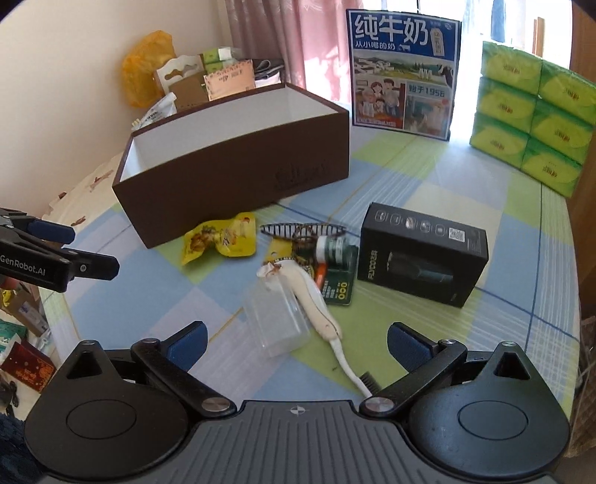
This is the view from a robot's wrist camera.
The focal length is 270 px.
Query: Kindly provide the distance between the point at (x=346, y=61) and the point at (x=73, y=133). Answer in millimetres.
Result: 1667 millimetres
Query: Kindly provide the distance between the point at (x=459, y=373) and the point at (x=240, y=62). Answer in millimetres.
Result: 1603 millimetres
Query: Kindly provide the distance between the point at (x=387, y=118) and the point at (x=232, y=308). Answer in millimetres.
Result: 506 millimetres
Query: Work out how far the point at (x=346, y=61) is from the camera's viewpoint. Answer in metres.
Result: 1.269 metres
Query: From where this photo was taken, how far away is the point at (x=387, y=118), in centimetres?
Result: 53.3 centimetres
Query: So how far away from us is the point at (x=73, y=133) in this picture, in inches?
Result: 45.1 inches
